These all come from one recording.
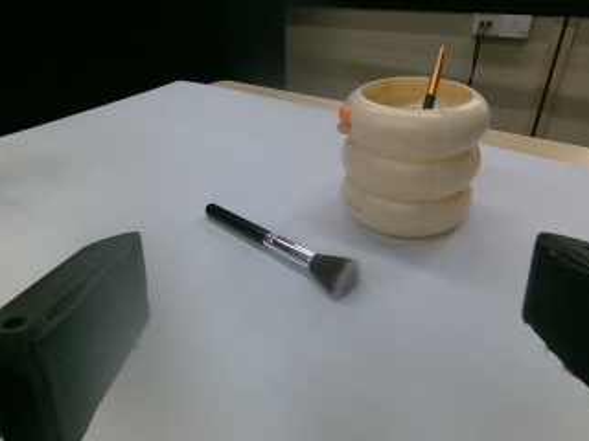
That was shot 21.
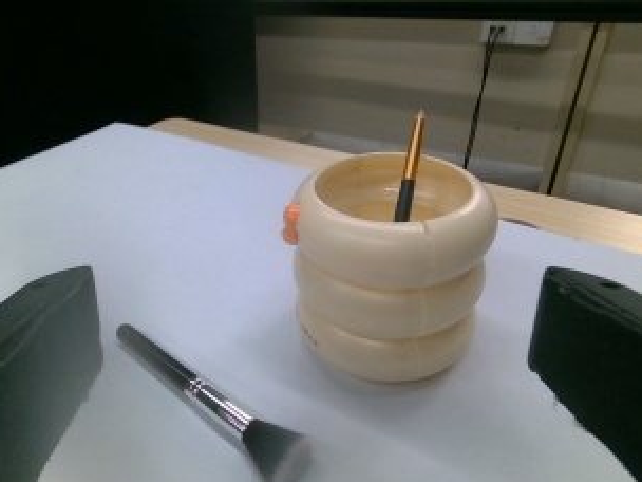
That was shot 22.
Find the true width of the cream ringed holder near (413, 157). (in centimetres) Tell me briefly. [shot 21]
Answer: 9.5 centimeters wide.
